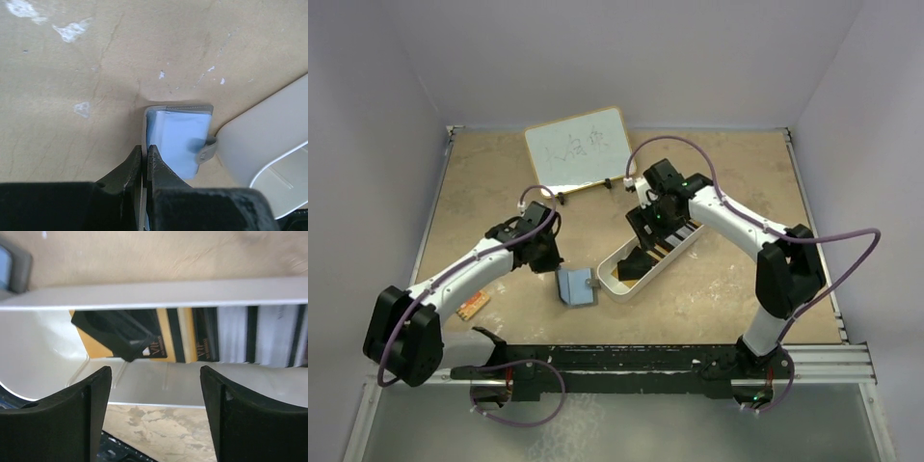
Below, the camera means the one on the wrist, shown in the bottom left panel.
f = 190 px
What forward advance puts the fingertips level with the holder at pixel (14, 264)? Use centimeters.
11.8 cm
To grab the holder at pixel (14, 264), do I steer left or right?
left
